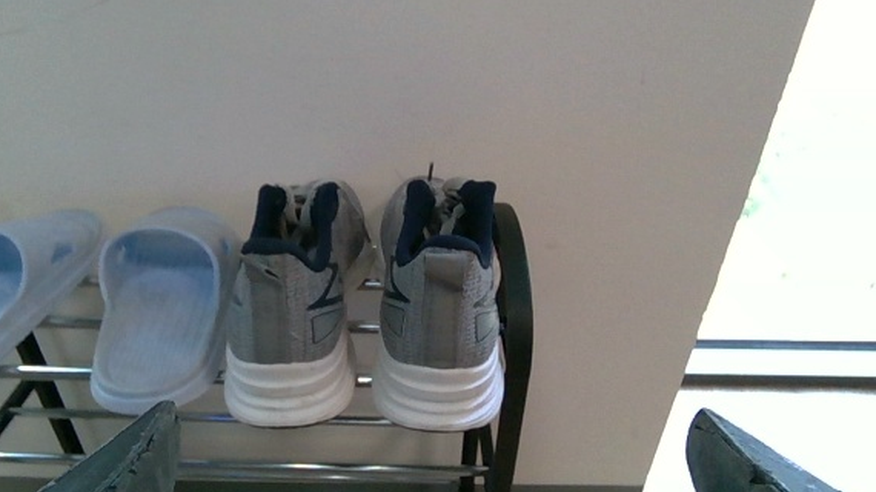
1. Is the shoe at column 440, row 368 rightward of where the gripper currently is?
yes
2. Robot, how far forward along the approach axis is the shoe at column 440, row 368 from your fingertips?
0.211 m
